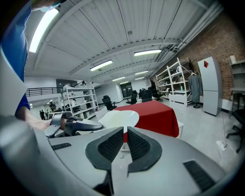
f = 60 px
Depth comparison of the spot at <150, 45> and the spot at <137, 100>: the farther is the spot at <137, 100>.
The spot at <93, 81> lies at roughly 16 feet from the camera.
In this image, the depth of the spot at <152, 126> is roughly 2 feet.
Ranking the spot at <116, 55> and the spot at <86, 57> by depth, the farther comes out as the spot at <116, 55>.
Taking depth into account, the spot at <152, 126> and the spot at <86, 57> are 11 feet apart.
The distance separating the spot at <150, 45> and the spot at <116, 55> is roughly 6 feet.
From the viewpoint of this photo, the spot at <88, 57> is 7 feet away.
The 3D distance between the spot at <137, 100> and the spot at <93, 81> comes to 13 feet.
